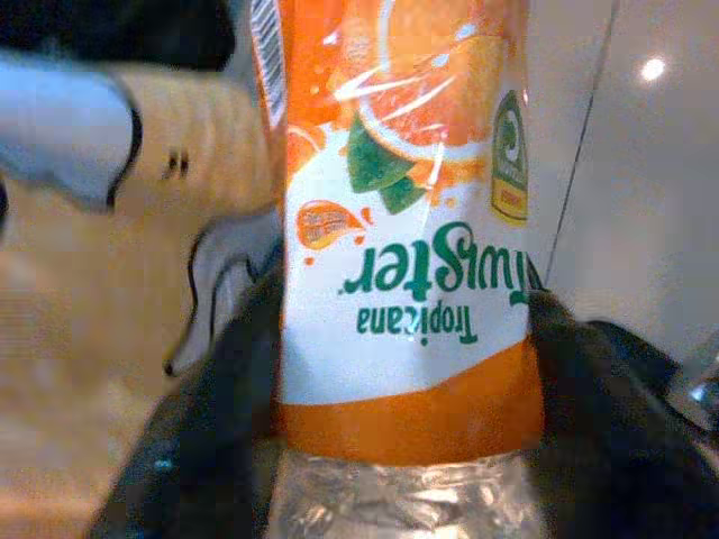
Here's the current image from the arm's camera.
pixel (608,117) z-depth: 595 millimetres.
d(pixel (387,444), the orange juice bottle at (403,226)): 32 millimetres.
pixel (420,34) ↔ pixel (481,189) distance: 26 millimetres.
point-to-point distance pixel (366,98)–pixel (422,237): 24 millimetres.
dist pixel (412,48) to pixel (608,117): 633 millimetres.
